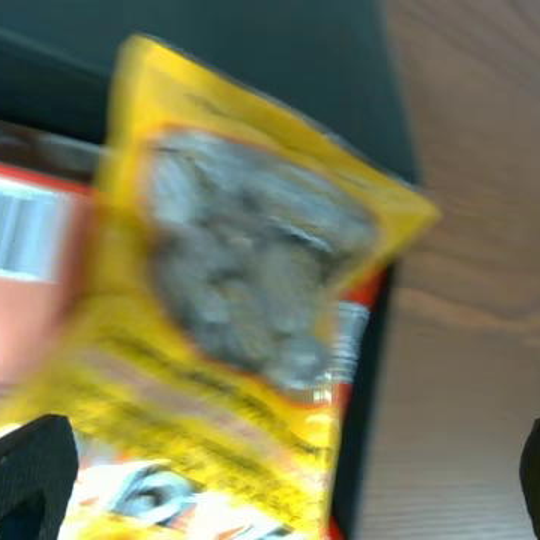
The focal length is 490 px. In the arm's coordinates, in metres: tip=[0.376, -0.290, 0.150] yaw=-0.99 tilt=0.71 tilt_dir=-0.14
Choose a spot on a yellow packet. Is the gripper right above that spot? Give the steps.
Yellow packet: at (252, 222)
Spot straight below the gripper: (172, 379)
Offset right in the image ≈ 0.022 m
Offset up in the image ≈ 0.054 m
Image right, in the arm's axes = (cos(yaw), sin(yaw)) = (cos(-0.99), sin(-0.99)) = (0.549, -0.836)
Image up, in the arm's axes = (-sin(yaw), cos(yaw)) = (0.836, 0.549)
Move = offset right × image right + offset up × image up = 0.022 × (0.549, -0.836) + 0.054 × (0.836, 0.549) = (0.057, 0.011) m
Target = tip + move = (0.376, -0.290) + (0.057, 0.011) = (0.433, -0.279) m
Distance to move = √(0.057² + 0.011²) = 0.058 m
Lined up (within 0.02 m)? 0.058 ≥ 0.02, so no
